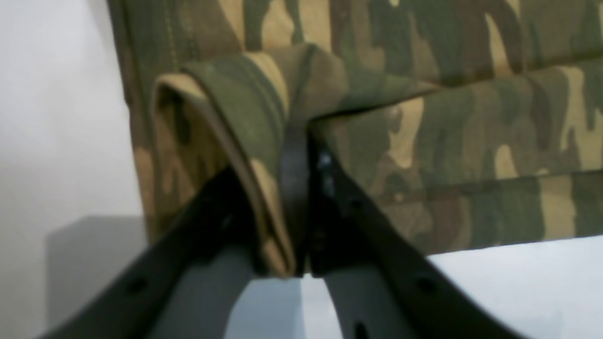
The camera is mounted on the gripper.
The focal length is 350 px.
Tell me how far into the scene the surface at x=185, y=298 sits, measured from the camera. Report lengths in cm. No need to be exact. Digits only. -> 7
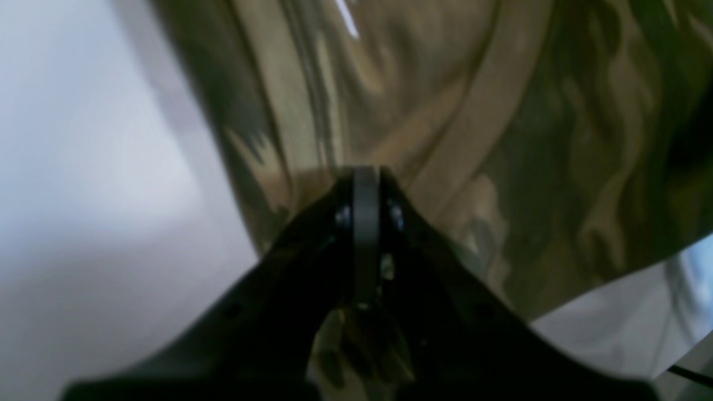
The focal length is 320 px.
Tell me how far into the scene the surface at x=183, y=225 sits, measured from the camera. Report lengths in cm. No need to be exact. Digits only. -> 11
